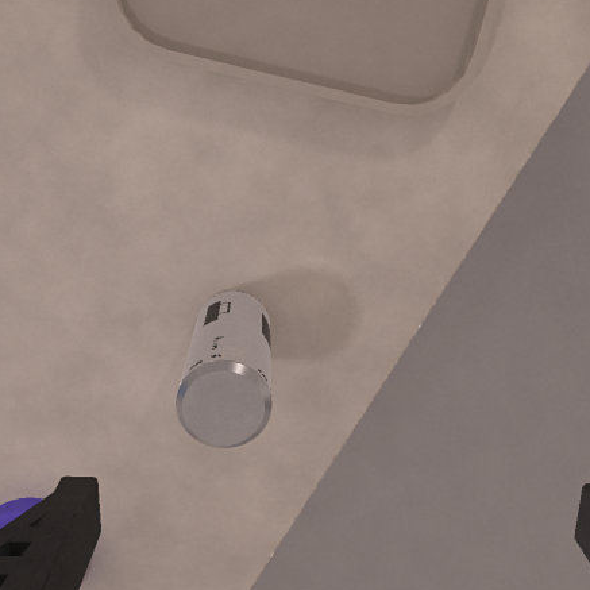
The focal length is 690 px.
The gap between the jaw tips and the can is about 26.8cm.
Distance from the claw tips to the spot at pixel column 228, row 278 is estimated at 39.4cm.
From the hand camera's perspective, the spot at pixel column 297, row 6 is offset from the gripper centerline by 10.2cm up.
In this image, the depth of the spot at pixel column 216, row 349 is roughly 38.9cm.
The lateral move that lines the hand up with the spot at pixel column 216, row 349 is 4.4cm to the left.
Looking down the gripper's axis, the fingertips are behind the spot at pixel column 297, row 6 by 38.3cm.
